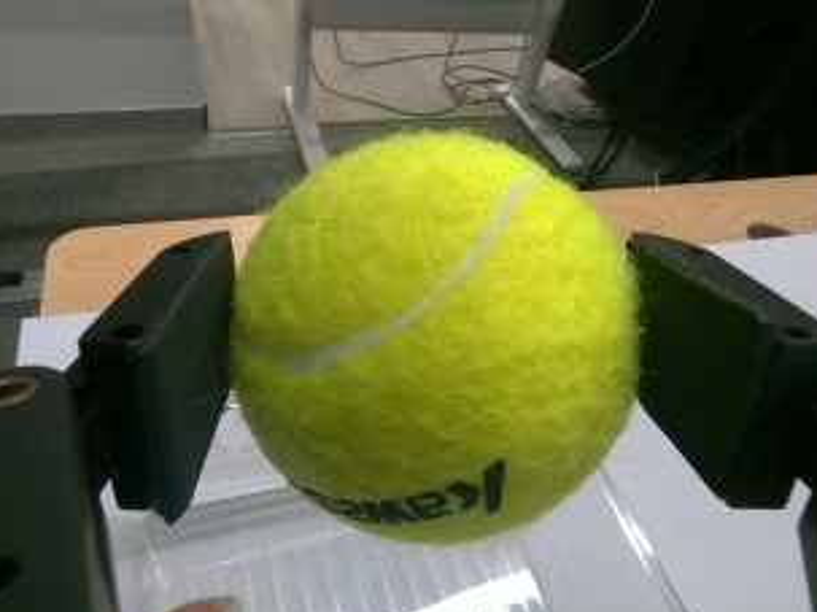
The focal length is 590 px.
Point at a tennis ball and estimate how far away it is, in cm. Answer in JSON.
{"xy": [432, 330], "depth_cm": 8.0}
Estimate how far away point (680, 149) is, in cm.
177.1
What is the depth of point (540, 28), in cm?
178.7
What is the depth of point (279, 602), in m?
0.22
